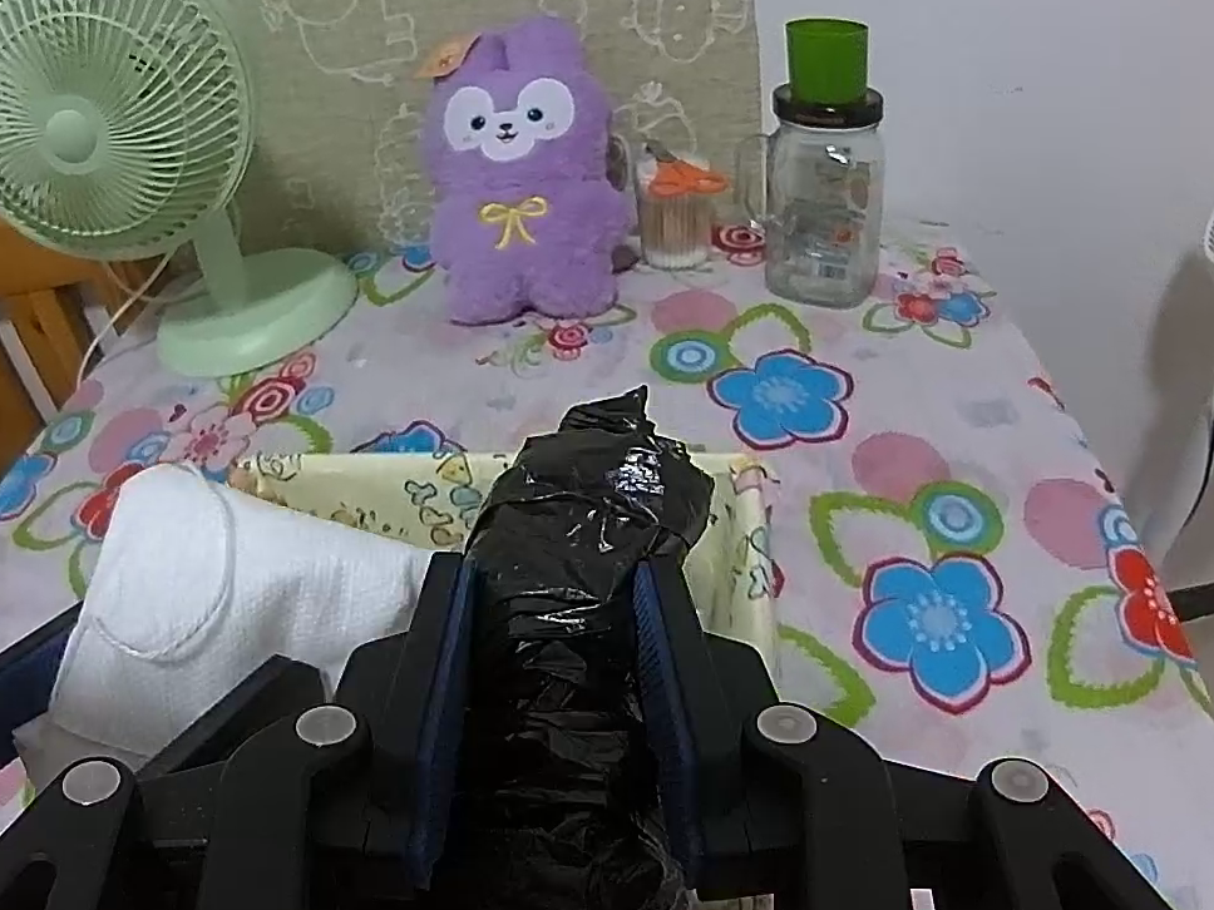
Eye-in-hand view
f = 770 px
Give your best guess for how wide the purple plush toy @ (533,217) is.
A. 121 mm B. 34 mm C. 64 mm
Answer: A
How far is the green fan @ (102,82) to the purple plush toy @ (533,217)?
A. 137 mm B. 595 mm C. 286 mm
Answer: C
Which one is farther, camera-wise: the green fan @ (102,82) or the purple plush toy @ (533,217)?
A. the green fan B. the purple plush toy
Answer: B
